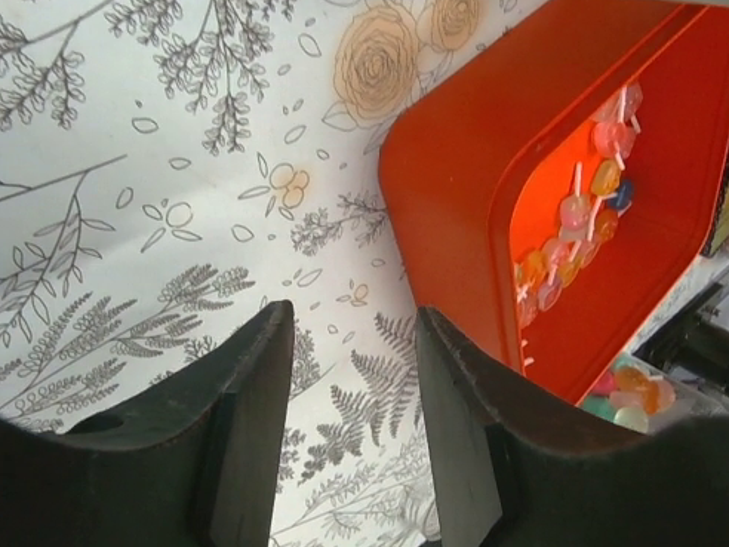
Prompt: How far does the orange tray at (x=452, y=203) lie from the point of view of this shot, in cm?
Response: 19.6

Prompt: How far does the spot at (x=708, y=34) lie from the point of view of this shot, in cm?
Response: 27.2

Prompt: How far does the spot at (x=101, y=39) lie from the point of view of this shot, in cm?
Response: 13.5

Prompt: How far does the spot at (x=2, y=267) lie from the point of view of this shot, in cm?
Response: 14.3

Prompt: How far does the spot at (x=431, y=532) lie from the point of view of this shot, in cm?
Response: 41.3

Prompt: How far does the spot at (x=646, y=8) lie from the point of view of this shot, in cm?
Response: 21.8

